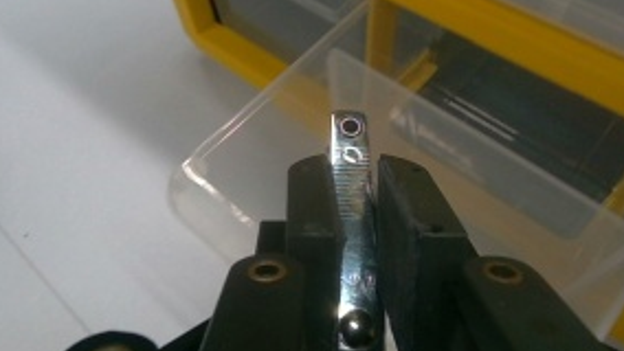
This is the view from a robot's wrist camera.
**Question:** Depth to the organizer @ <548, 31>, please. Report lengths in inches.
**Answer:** It's about 5.6 inches away.

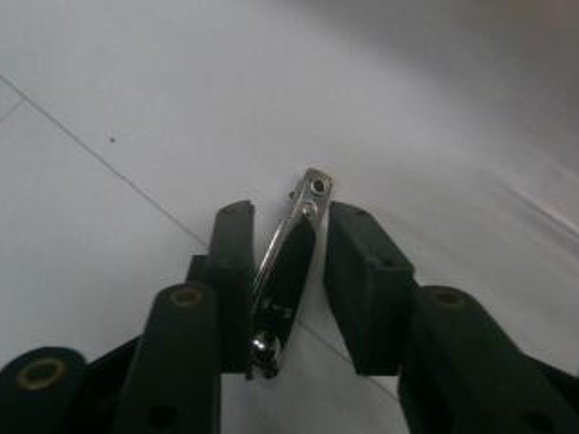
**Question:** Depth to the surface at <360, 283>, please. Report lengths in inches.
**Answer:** It's about 3.0 inches away.

